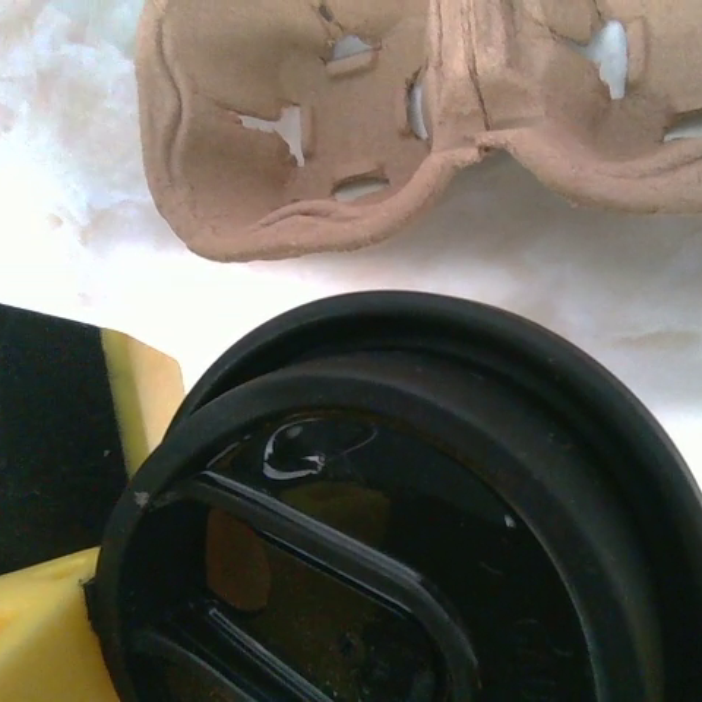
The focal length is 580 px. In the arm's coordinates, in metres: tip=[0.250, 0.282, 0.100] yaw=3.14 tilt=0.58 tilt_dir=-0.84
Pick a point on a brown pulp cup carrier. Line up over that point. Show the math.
Brown pulp cup carrier: at (449, 119)
Going straight down, the gripper lands at: (409, 574)
Gap right in the image ≈ -0.012 m (measured parallel to the ground, though from here the point appears right of the landing spot)
Gap up in the image ≈ 0.094 m
Image right, in the arm's axes = (cos(yaw), sin(yaw)) = (cos(3.14), sin(3.14)) = (-1.000, 0.002)
Image up, in the arm's axes = (-sin(yaw), cos(yaw)) = (-0.002, -1.000)
Move = gap right · image right + gap up · image up = -0.012 · (-1.000, 0.002) + 0.094 · (-0.002, -1.000) = (0.012, -0.094) m
Target = tip + move = (0.250, 0.282) + (0.012, -0.094) = (0.262, 0.188) m
Distance to move = √(0.012² + (-0.094)²) = 0.095 m
Lined up before the move (within 0.02 m)? 0.095 ≥ 0.02, so no
